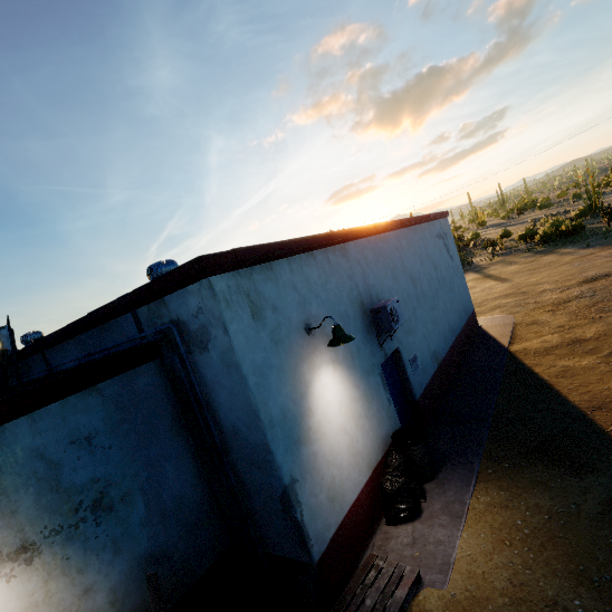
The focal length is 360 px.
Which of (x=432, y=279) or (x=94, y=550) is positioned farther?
(x=432, y=279)

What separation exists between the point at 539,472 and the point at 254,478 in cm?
493

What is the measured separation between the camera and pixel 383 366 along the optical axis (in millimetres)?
7940

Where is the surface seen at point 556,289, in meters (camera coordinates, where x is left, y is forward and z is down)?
(-11.58, 17.30, -0.71)

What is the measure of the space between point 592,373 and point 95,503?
10.6 meters

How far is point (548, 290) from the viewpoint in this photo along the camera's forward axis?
17.6m

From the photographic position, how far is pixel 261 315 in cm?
492

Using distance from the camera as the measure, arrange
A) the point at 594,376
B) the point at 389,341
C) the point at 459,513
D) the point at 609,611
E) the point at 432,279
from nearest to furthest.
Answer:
the point at 609,611 < the point at 459,513 < the point at 389,341 < the point at 594,376 < the point at 432,279

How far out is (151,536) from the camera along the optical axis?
4.53 metres

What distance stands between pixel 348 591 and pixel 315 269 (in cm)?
483

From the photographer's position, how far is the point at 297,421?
500 cm

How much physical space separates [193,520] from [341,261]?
5097mm

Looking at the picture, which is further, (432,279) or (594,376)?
(432,279)

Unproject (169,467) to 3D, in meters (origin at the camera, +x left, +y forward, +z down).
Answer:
(1.98, 4.96, 2.34)

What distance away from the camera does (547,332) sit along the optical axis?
12475mm

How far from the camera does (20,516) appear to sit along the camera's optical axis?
3539 mm

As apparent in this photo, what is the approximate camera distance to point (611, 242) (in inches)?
964

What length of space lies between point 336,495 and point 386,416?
2.29 meters

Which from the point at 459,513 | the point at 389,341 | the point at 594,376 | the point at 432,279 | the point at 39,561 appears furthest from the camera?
the point at 432,279

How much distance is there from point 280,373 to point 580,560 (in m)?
4.41

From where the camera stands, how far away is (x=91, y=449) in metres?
4.22

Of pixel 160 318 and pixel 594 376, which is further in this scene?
pixel 594 376

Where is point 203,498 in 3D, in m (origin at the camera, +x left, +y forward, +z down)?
(1.58, 5.28, 2.96)
